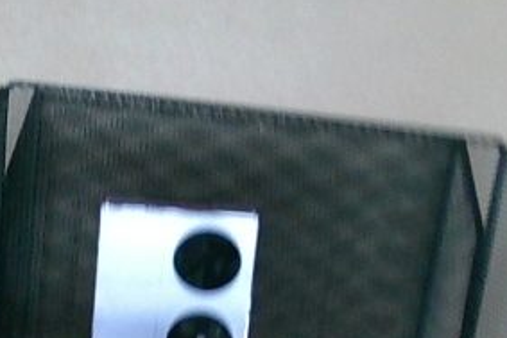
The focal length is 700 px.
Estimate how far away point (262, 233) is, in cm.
40.3
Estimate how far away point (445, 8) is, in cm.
38.5
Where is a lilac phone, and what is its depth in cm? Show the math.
Pixel: (176, 297)
Endpoints: (95, 291), (251, 302)
Size in pixels = sqrt((251 - 95)**2 + (302 - 291)**2) = 156 px
Actual size ~ 7.4 cm
Depth = focal length * actual size / size in pixels = 700 * 7.4 / 156 = 33.2 cm
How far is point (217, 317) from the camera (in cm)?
32.8
